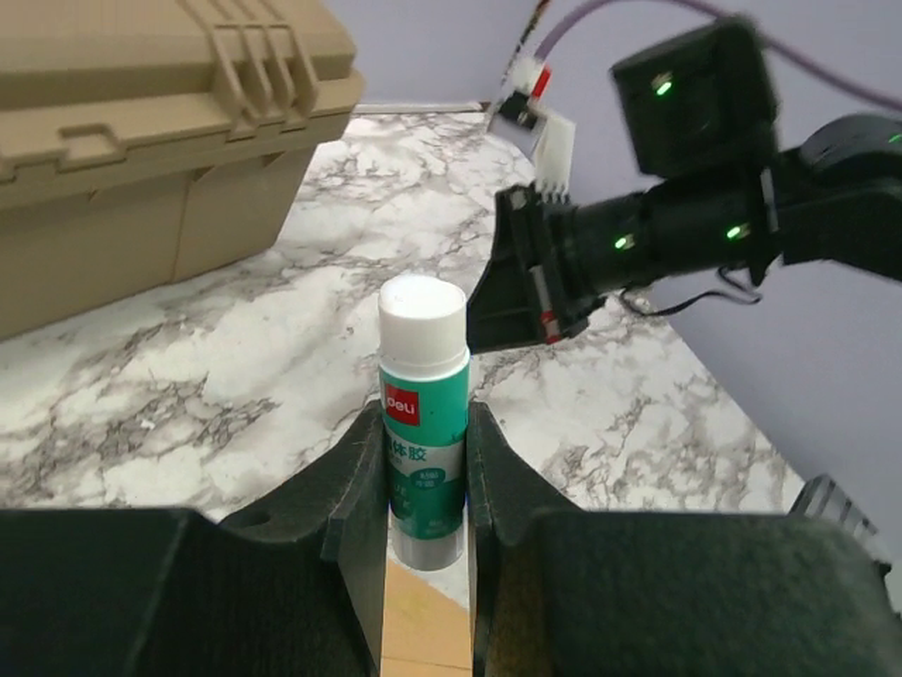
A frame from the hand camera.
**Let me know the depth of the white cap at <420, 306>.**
approximately 10.5 centimetres

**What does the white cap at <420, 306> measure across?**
approximately 1.7 centimetres

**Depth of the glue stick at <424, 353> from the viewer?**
approximately 10.7 centimetres

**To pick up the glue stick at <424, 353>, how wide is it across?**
approximately 1.8 centimetres

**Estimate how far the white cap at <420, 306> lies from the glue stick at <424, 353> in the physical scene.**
approximately 0.9 centimetres

